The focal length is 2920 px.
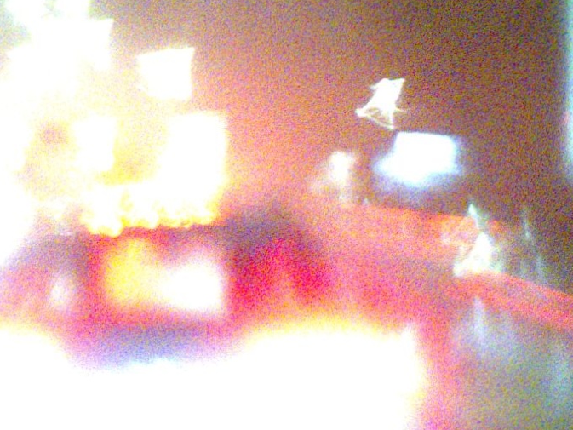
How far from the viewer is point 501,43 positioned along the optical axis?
2152 cm

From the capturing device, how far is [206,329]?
988cm

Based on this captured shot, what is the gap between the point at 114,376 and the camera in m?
9.79

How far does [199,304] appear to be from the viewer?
9859 mm

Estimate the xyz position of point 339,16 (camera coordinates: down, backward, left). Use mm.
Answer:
(-1458, -21647, -392)

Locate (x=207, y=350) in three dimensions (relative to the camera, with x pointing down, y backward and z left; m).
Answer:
(0.46, -9.90, 0.27)

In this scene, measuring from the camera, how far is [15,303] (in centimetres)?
999

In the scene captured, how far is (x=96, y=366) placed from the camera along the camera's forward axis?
9.76 metres

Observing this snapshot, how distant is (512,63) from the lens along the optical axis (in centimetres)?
2144

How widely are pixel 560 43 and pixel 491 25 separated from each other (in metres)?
0.55

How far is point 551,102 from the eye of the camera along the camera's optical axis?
21.5m

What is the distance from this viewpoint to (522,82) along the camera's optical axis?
21.5 metres

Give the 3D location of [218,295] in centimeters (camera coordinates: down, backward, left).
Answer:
(27, -988, 23)
